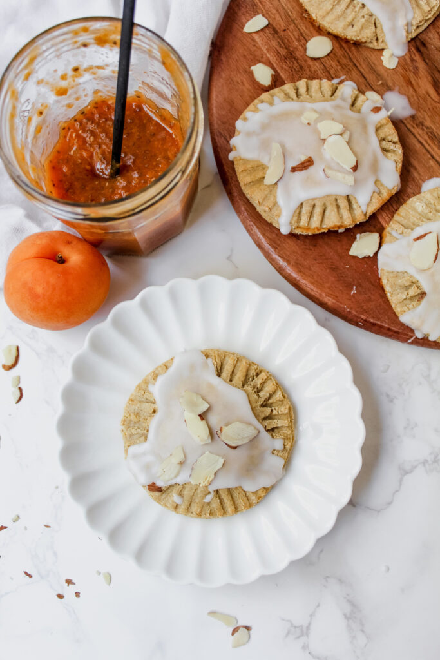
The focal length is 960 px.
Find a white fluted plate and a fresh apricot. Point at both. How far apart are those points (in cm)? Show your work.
White fluted plate: pixel (259, 344), depth ~ 47.6 cm
Fresh apricot: pixel (55, 280), depth ~ 45.0 cm
Offset across the image ~ 10.2 cm
Depth offset = 47.6 - 45.0 = 2.6 cm
Total distance = sqrt(offset across the image**2 + depth offset**2) = sqrt(10.2**2 + 2.6**2) = 10.5 cm
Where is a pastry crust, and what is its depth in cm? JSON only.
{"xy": [262, 409], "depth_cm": 46.4}
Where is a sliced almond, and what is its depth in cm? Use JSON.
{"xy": [237, 434], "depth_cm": 45.1}
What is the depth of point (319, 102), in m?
0.469
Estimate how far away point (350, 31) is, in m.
0.477
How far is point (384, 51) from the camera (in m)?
0.480
